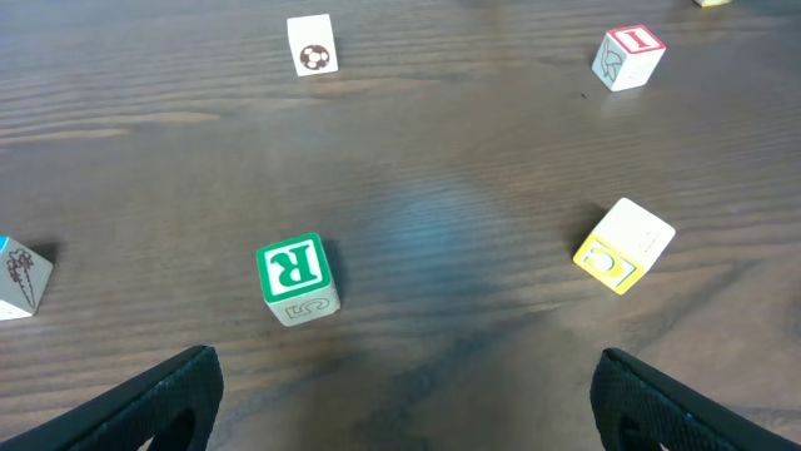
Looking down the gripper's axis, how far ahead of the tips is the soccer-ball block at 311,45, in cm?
24.2 centimetres

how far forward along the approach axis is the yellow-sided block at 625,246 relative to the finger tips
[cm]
9.5 centimetres

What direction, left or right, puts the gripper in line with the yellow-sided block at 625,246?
right

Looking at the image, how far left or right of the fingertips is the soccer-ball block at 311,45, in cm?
left: 6.5 centimetres

